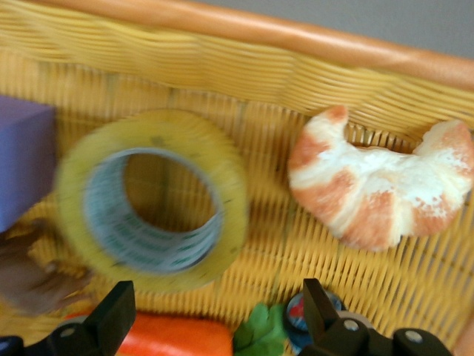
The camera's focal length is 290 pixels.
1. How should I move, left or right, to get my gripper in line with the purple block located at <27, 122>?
It's left for the purple block located at <27, 122>.
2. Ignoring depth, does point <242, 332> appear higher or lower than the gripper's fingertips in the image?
In the image, point <242, 332> appears lower than the gripper's fingertips.
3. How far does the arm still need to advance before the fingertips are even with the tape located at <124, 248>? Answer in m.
Around 0.029 metres forward.
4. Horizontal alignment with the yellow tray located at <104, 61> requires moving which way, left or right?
That's left.
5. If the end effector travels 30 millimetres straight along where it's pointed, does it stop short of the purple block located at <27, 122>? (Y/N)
N
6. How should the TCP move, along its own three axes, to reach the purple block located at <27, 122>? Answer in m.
It's 0.112 metres left, 0.092 metres up and 0.013 metres forward.
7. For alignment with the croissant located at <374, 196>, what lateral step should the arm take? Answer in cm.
That's 8.5 centimetres right.
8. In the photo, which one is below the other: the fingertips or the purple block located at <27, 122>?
The fingertips appear below the purple block located at <27, 122> in the photo.
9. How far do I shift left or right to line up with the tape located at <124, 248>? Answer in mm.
Just about 65 millimetres left.
